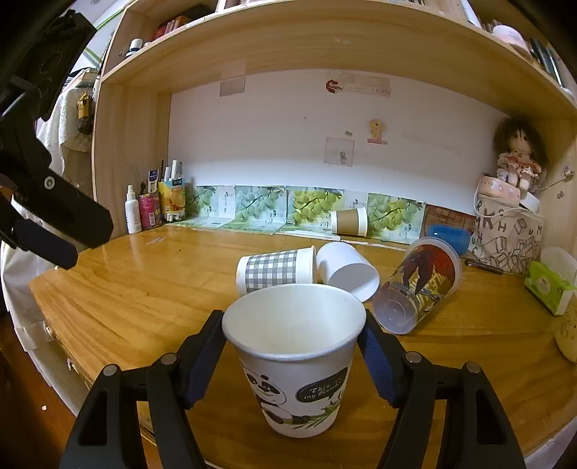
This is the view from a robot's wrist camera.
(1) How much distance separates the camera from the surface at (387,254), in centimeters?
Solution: 43.3 cm
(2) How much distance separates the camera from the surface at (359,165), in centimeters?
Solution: 50.3 cm
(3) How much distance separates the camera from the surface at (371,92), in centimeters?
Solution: 42.2 cm
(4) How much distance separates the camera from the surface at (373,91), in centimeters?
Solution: 41.9 cm
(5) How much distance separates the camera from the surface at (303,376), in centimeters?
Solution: 7.9 cm
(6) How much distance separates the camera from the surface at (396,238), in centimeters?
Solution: 52.3 cm
